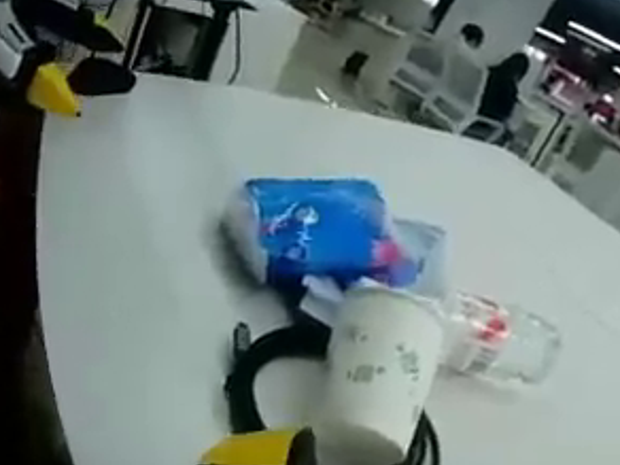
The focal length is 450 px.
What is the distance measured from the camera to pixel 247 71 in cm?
217.8

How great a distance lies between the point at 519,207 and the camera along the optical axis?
0.779 m

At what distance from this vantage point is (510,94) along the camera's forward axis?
298.4 centimetres

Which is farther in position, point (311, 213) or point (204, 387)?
point (311, 213)

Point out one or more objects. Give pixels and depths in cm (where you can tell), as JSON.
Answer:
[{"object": "cable", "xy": [289, 419]}, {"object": "cup", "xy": [374, 372], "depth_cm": 22.4}]

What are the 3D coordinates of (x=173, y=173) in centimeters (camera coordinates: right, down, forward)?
(-14.4, -5.7, 44.4)

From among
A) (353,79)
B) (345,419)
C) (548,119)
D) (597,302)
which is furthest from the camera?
(353,79)

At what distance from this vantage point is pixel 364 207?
0.384 meters

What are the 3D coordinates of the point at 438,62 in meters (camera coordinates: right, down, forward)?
(0.979, -1.404, 3.425)

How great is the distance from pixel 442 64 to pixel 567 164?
61.30 inches

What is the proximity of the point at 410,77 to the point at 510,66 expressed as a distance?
90.6cm

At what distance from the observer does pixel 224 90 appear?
710mm

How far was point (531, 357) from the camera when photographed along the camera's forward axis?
31.6cm

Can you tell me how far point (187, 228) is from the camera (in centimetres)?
38.0

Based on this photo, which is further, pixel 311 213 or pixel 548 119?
pixel 548 119

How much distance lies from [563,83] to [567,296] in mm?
3681

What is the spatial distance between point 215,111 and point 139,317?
399mm

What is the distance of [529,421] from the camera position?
0.302 m
